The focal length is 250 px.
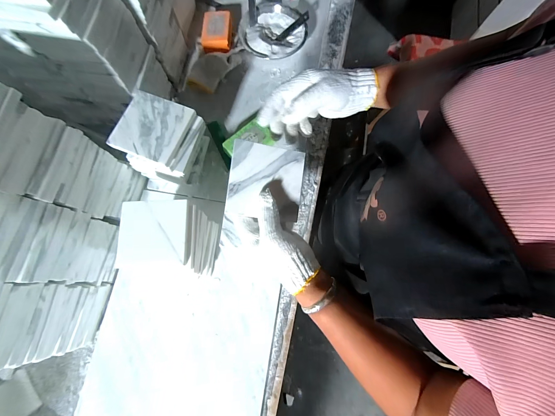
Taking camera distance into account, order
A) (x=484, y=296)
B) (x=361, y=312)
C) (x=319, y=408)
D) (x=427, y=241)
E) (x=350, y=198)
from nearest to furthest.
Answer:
(x=484, y=296) → (x=427, y=241) → (x=361, y=312) → (x=350, y=198) → (x=319, y=408)

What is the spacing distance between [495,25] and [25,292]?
170.5 cm

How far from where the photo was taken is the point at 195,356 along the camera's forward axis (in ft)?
1.411

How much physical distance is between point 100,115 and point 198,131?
0.804 feet

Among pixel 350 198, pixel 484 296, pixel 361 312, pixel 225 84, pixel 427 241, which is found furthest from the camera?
pixel 225 84

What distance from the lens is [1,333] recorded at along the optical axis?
289mm

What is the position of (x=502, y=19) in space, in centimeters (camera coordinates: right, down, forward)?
(94.4, -79.1, 103.9)

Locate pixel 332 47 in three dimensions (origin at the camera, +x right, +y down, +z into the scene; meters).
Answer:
(0.132, -0.385, 0.593)

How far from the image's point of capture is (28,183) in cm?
29.2

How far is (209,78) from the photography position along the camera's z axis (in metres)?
0.532

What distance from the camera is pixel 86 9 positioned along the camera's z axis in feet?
1.032

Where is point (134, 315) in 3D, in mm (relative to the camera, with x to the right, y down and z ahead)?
(-256, 192, 443)

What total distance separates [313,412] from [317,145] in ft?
3.840

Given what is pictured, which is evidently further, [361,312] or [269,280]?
[269,280]

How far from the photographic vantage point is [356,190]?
334 millimetres

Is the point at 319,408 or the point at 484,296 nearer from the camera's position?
the point at 484,296

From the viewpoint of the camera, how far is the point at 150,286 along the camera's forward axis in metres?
0.451

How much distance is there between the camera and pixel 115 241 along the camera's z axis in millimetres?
454

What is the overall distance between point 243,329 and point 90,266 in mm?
276

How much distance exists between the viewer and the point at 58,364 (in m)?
0.429

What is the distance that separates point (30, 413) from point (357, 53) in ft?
6.422

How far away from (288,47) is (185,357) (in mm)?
648

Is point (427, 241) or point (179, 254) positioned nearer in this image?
point (427, 241)
